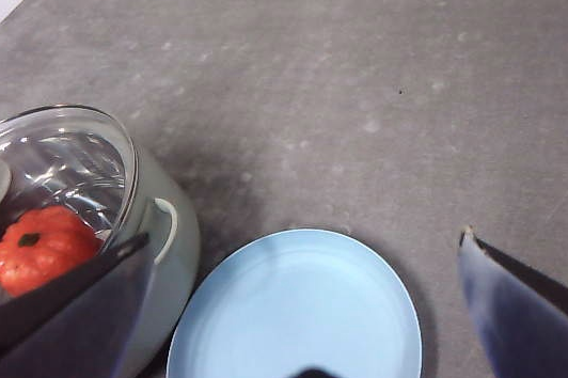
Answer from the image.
Suppose another picture is butted against this photo's left edge. Is the lid nearer that shared border than the opposite edge? yes
To separate the pumpkin from the gripper, is it good advice to move the pumpkin toward the camera image's right? no
If you push the pumpkin sideways from its left side, as seen from the camera, does it move away from the gripper or toward the gripper? toward the gripper
Would cropping away the left half of this picture keep the lid in view? no
